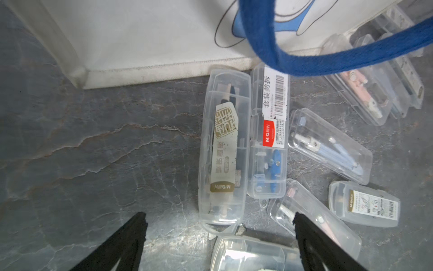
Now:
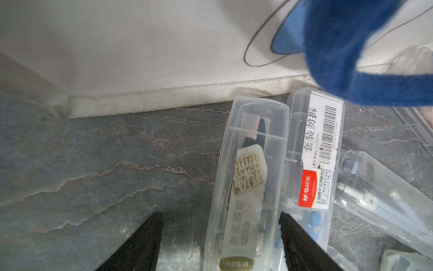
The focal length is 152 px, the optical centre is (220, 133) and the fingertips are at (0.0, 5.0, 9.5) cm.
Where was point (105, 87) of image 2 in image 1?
[113, 63]
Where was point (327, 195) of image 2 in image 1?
[282, 137]
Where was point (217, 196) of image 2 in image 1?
[204, 141]
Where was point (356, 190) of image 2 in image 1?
[304, 136]
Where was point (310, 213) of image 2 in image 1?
[272, 152]
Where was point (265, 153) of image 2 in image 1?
[237, 110]
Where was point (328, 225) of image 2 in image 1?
[286, 160]
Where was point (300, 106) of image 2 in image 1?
[258, 75]
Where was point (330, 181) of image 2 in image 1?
[284, 127]
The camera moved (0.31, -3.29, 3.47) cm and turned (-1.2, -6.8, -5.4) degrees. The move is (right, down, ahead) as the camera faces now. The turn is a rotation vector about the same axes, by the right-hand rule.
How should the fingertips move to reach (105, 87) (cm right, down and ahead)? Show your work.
In image 1: (113, 63)
Lens distortion: small
Without the rotation = (113, 63) rotated by (1.2, 6.8, 5.4) degrees = (144, 56)
Shift in x = 144 - 105 = 39 px
Pixels from centre = 144 - 220 = -76 px
Depth = (focal length * move right - pixels from centre * move ahead) / shift = (152 * 0.31 - (-76) * 3.47) / 39 = (47.12 - (-263.72)) / 39 = 310.84 / 39 = 8.0 cm
Right of the camera = (x - centre x) * depth / focal length = (105 - 220) * 8.0 / 152 = -6.1 cm
Down from the camera = (y - centre y) * depth / focal length = (87 - 133) * 8.0 / 152 = -2.4 cm
From the fingertips = (right, down, depth) - fingertips = (-6.1, -2.4, 8.0) - (0.0, 5.0, 9.5) = (-6.1, -7.4, -1.5) cm
Would the fingertips close on that exact spot? no
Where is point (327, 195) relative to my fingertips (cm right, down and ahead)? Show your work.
In image 1: (282, 137)
Lens distortion: small
Without the rotation = (282, 137) rotated by (1.2, 6.8, 5.4) degrees = (304, 141)
Shift in y = 141 - 195 = -54 px
Pixels from centre = 141 - 133 = 8 px
Depth = (focal length * move down - pixels from centre * move ahead) / shift = (152 * (-3.29) - 8 * 3.47) / (-54) = (-500.08 - 27.76) / (-54) = -527.84 / (-54) = 9.8 cm
Right of the camera: about 6.9 cm
Down from the camera: about 3.7 cm
From the fingertips = (right, down, depth) - fingertips = (6.9, 3.7, 9.8) - (0.0, 5.0, 9.5) = (6.9, -1.3, 0.3) cm
Would the fingertips close on that exact spot? no
